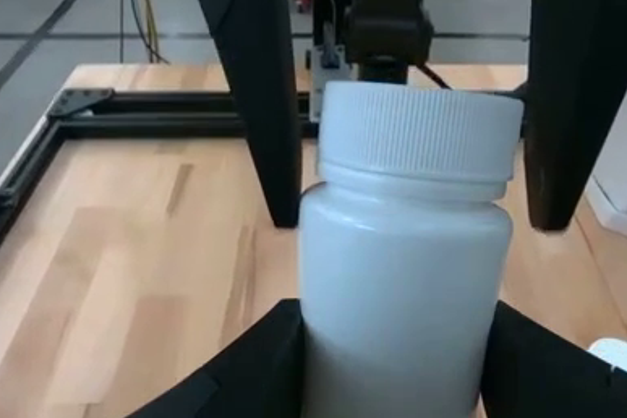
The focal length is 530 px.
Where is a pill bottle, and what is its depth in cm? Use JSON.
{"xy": [405, 292], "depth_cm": 8.2}
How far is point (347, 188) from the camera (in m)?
0.084
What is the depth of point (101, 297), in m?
0.433
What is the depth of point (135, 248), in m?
0.474
